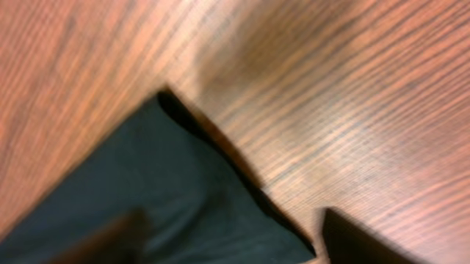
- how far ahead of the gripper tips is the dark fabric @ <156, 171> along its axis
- About 104mm
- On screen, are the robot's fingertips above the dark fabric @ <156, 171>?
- No
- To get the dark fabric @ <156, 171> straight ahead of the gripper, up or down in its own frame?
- Down
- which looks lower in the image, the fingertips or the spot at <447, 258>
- The spot at <447, 258>
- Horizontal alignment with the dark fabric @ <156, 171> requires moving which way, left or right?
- Left
